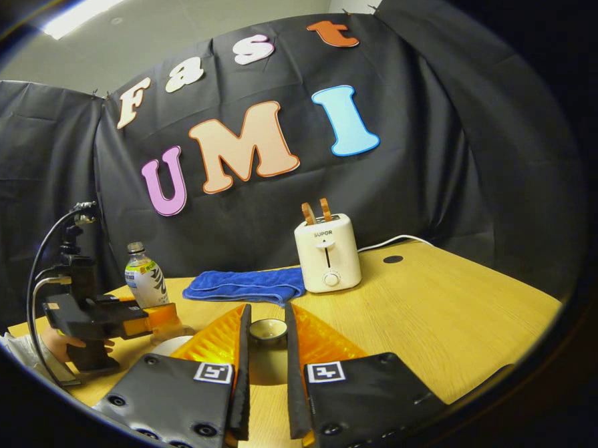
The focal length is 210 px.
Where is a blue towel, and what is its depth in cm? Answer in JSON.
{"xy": [272, 286], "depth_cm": 47.1}
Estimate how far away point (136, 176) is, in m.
0.916
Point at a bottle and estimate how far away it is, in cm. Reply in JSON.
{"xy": [144, 276], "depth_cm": 27.6}
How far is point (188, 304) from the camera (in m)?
0.500
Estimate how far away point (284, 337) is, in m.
0.105
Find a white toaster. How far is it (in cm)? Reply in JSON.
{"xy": [325, 242], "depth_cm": 41.0}
